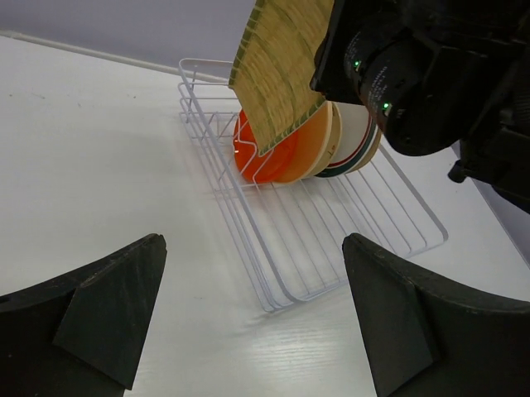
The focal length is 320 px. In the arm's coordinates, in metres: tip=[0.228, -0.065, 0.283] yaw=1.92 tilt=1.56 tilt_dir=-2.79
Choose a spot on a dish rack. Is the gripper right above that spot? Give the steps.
Dish rack: at (324, 289)
Spot straight below the gripper: (174, 365)
Error right in the image ≈ 0.198 m
Error up in the image ≈ 0.117 m
Image right, in the arm's axes = (cos(yaw), sin(yaw)) = (cos(1.92), sin(1.92)) = (-0.342, 0.940)
Image up, in the arm's axes = (-sin(yaw), cos(yaw)) = (-0.940, -0.342)
Move = error right × image right + error up × image up = 0.198 × (-0.342, 0.940) + 0.117 × (-0.940, -0.342) = (-0.178, 0.146) m
New position = tip + move = (0.228, -0.065) + (-0.178, 0.146) = (0.050, 0.081) m
Length of the move = √((-0.178)² + 0.146²) = 0.230 m
Lined up (within 0.02 m)? 0.230 ≥ 0.02, so no
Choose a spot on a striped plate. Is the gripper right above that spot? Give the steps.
Striped plate: at (277, 74)
Spot straight below the gripper: (174, 365)
Error right in the image ≈ 0.045 m
Error up in the image ≈ 0.276 m
Image right, in the arm's axes = (cos(yaw), sin(yaw)) = (cos(1.92), sin(1.92)) = (-0.342, 0.940)
Image up, in the arm's axes = (-sin(yaw), cos(yaw)) = (-0.940, -0.342)
Move = error right × image right + error up × image up = 0.045 × (-0.342, 0.940) + 0.276 × (-0.940, -0.342) = (-0.275, -0.052) m
New position = tip + move = (0.228, -0.065) + (-0.275, -0.052) = (-0.047, -0.117) m
Length of the move = √((-0.275)² + (-0.052)²) = 0.280 m
Lined up (within 0.02 m)? 0.280 ≥ 0.02, so no
